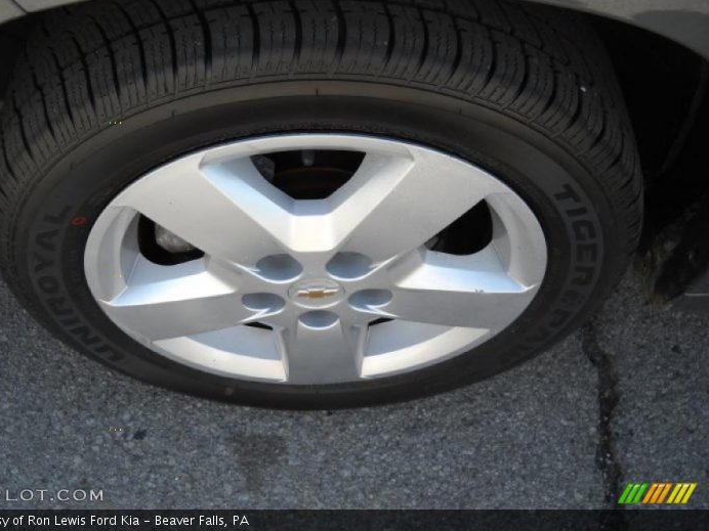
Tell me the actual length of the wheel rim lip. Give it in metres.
About 0.48 metres
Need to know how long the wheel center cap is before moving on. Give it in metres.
About 0.05 metres
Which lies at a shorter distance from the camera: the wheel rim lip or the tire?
The tire
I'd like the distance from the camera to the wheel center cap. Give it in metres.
About 1.46 metres
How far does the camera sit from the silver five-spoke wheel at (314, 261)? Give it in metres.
About 1.42 metres
